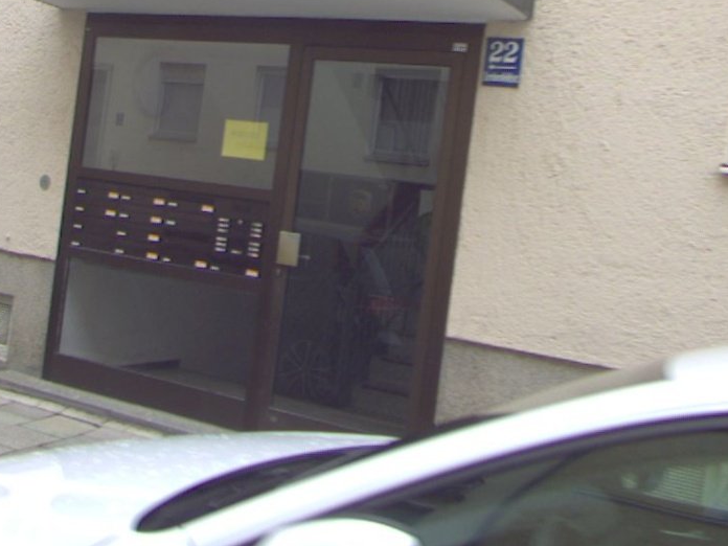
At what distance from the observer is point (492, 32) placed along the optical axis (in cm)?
542

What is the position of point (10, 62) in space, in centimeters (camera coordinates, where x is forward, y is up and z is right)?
(693, 141, -246)

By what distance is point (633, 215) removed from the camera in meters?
5.13

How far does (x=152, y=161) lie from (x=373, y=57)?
2.33 m

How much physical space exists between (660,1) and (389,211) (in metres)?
3.04

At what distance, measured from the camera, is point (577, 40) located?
526 centimetres

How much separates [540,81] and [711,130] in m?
0.86

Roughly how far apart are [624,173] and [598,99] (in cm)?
37

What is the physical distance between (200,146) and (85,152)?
1407 mm

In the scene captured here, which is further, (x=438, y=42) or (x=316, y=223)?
(x=316, y=223)

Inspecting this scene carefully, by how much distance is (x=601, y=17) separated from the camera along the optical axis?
5181 mm

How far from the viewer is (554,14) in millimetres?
5281

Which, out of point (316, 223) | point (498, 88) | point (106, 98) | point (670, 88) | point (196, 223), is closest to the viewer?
point (670, 88)

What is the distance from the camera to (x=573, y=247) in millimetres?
5258

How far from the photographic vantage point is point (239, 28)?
6.05 meters

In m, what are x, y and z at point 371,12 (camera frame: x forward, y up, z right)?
(5.56, 1.37, 0.04)

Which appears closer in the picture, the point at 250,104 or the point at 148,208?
the point at 148,208

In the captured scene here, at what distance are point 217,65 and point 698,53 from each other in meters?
3.78

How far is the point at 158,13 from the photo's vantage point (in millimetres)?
6379

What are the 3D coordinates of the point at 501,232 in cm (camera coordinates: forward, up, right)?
(541, 21, 70)

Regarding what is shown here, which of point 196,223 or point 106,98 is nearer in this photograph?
point 196,223

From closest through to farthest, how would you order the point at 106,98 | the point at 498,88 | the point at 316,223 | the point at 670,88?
1. the point at 670,88
2. the point at 498,88
3. the point at 106,98
4. the point at 316,223

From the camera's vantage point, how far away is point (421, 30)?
556 centimetres
